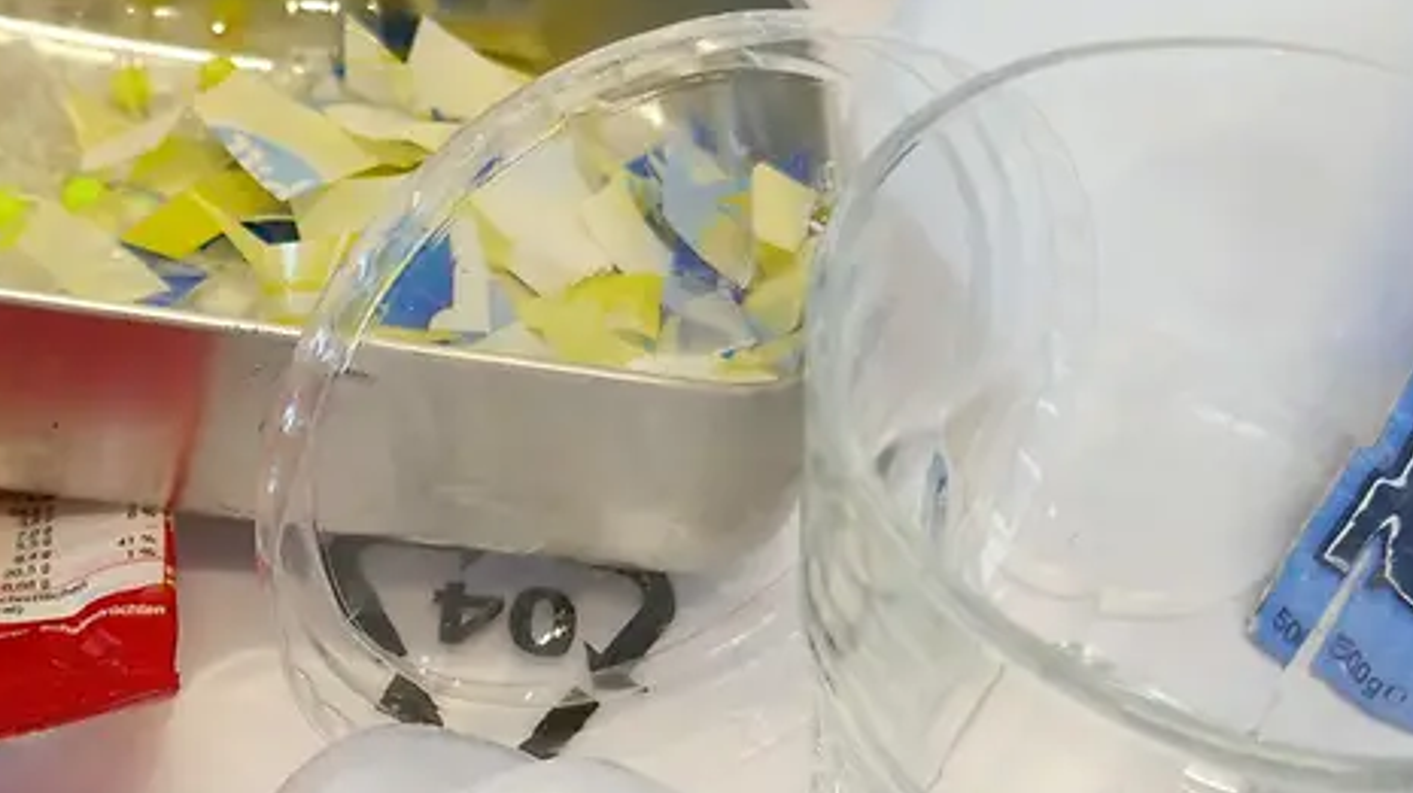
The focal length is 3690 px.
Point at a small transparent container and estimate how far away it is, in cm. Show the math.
Pixel: (499, 590)
Edges: (481, 736), (724, 19)
Apparent span = sqrt((724 - 481)^2 + (736 - 19)^2) = 757 px
True span ≈ 7.1 cm
Depth = focal length * true span / apparent span = 3690 * 7.1 / 757 = 34.6 cm
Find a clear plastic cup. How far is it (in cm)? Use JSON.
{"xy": [1241, 536], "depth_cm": 34.5}
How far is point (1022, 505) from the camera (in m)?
0.349
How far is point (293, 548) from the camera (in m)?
0.340
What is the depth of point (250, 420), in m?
0.336
